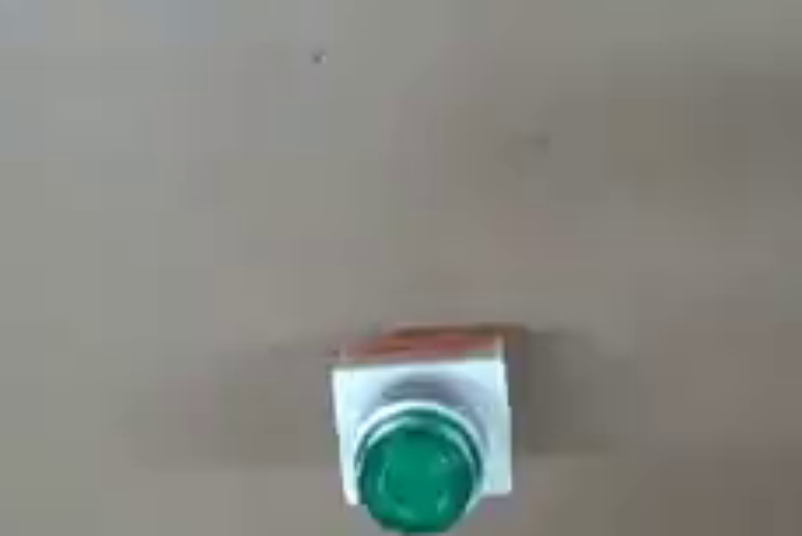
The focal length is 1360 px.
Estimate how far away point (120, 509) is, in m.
0.336
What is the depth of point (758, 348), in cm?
32.8
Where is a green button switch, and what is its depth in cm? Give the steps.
Position in the image: (418, 467)
Endpoints: (420, 408), (420, 534)
Size in the image = 534 − 408 = 126 px
True size ≈ 2.5 cm
Distance = focal length × true size ÷ size in the image = 1360 × 2.5 ÷ 126 = 27.0 cm
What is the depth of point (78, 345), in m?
0.326
